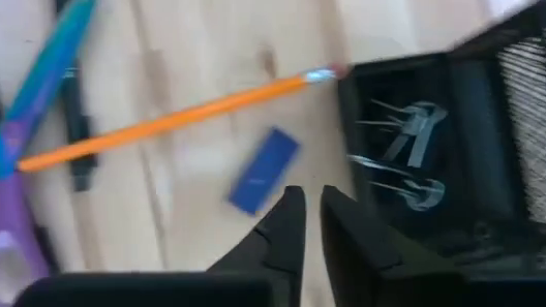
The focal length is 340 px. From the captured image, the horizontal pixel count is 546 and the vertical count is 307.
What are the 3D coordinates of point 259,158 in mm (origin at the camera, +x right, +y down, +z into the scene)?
(-8, 3, 207)

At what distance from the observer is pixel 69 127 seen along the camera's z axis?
197 millimetres

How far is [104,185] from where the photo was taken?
0.669ft

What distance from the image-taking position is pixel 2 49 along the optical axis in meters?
0.203

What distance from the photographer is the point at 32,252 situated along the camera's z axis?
0.186m

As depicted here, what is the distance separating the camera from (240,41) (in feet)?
0.681

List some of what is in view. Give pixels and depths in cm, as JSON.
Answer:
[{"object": "orange pencil", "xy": [164, 123], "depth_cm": 19.9}, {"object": "small blue block", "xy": [263, 170], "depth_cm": 20.7}, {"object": "purple-handled scissors", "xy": [9, 170], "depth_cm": 18.4}]

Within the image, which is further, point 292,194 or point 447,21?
point 447,21

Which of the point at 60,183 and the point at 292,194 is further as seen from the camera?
the point at 60,183

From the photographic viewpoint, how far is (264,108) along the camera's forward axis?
0.210 meters

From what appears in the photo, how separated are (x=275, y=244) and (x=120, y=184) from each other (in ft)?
0.540

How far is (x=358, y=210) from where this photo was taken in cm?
8.5

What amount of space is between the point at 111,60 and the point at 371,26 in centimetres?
16.4

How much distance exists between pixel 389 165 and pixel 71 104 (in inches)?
7.55

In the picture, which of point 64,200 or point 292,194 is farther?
point 64,200

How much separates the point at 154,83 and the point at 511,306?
0.205 metres

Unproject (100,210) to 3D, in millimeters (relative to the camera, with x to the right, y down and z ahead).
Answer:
(-102, 34, 203)

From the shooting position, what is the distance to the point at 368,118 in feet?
0.672
